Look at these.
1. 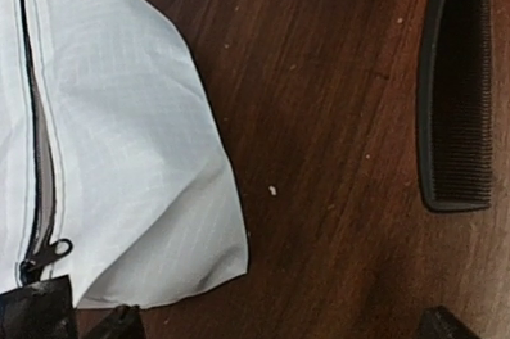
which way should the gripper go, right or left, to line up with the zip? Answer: Left
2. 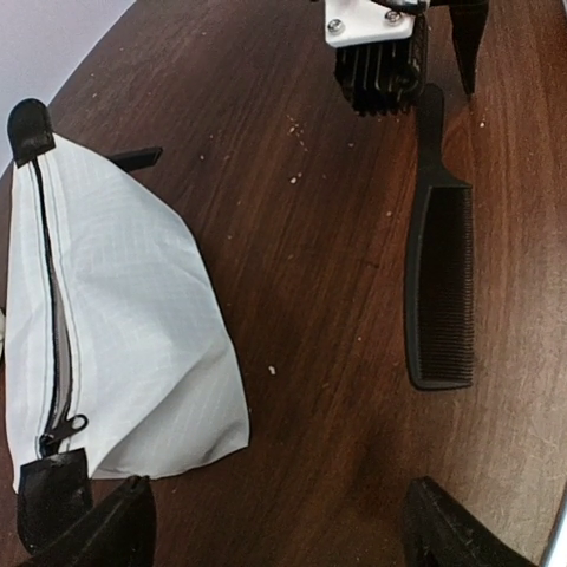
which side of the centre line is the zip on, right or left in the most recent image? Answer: Left
